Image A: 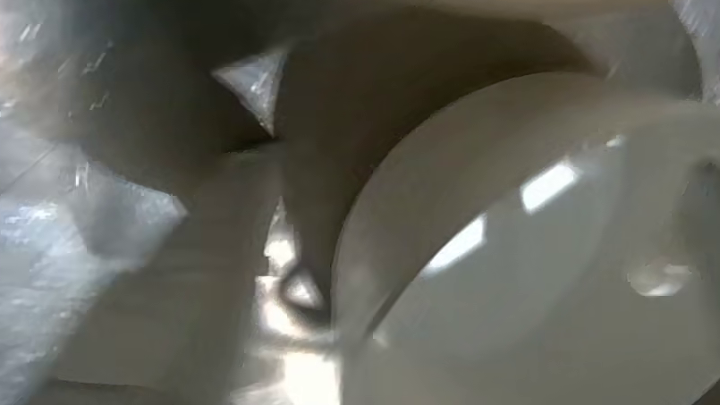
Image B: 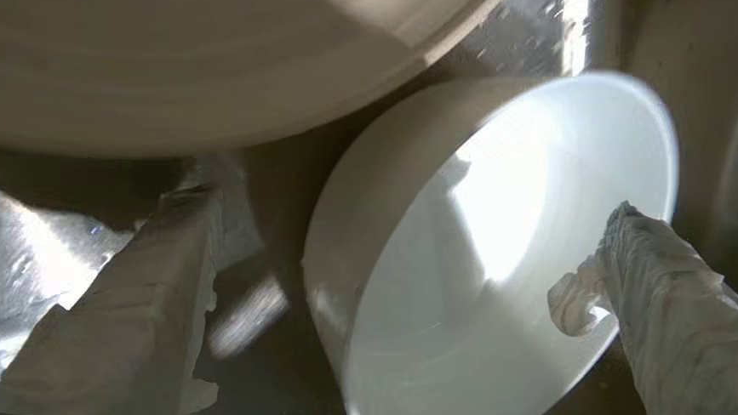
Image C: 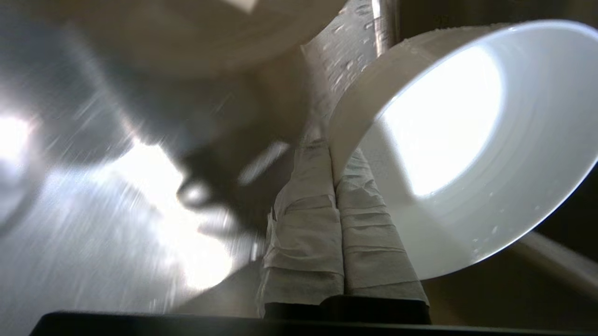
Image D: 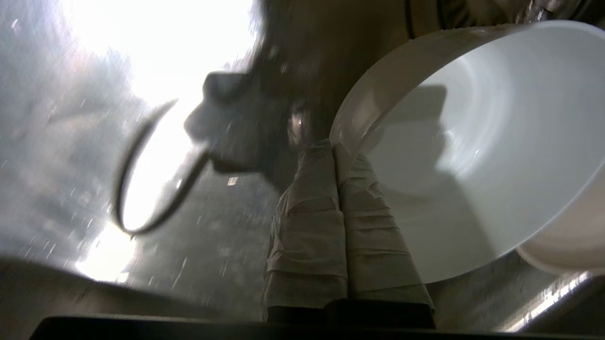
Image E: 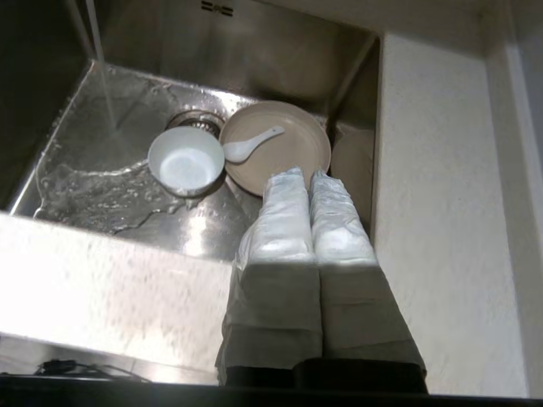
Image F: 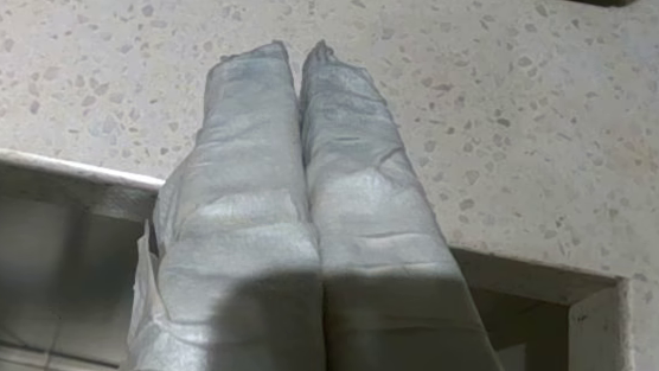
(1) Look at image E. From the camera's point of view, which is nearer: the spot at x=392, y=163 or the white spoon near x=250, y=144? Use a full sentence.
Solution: Of the spot at x=392, y=163 and the white spoon near x=250, y=144, the lower depth value goes to the spot at x=392, y=163.
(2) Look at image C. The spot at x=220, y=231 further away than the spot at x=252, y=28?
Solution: yes
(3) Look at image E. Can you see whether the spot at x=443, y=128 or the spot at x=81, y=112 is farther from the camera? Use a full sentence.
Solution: Of the two, the spot at x=443, y=128 and the spot at x=81, y=112, the farther is the spot at x=81, y=112.
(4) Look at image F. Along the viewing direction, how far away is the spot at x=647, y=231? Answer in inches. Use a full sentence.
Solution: The distance between the lens and the spot at x=647, y=231 is 10.0 in.
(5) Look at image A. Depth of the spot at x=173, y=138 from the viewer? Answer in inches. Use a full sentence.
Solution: From the lens, the spot at x=173, y=138 is about 4.7 in away.
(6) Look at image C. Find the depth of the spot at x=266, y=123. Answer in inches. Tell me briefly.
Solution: The depth at the spot at x=266, y=123 is 8.6 in.
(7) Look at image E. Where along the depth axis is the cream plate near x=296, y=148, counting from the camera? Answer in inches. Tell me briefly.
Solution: The depth of the cream plate near x=296, y=148 is 26.8 in.
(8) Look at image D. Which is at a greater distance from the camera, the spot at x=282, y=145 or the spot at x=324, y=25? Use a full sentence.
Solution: Seen from the camera, of the spot at x=282, y=145 and the spot at x=324, y=25 the further one is the spot at x=282, y=145.
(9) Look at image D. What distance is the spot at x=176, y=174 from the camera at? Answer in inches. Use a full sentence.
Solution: Judging by eye, the spot at x=176, y=174 is 6.8 in from the camera.
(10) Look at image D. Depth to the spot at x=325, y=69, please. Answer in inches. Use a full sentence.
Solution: Along the camera's viewing axis, the spot at x=325, y=69 is 6.6 in out.
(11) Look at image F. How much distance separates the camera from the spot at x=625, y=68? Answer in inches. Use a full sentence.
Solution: Looking through the camera, the spot at x=625, y=68 is about 10.9 in away.
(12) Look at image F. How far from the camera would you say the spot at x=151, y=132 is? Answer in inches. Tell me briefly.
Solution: The depth of the spot at x=151, y=132 is 9.6 in.
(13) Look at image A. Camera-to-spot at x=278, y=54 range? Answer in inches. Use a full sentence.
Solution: The spot at x=278, y=54 lies at roughly 4.6 in from the camera.
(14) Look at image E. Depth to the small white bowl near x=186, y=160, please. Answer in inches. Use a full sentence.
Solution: The small white bowl near x=186, y=160 sits 24.8 in from the camera.
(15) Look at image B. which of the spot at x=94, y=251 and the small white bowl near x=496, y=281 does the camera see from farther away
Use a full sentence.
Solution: Out of the spot at x=94, y=251 and the small white bowl near x=496, y=281, the one further from the camera is the small white bowl near x=496, y=281.
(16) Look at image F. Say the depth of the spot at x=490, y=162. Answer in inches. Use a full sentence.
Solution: The z-distance from the camera to the spot at x=490, y=162 is 10.0 in.
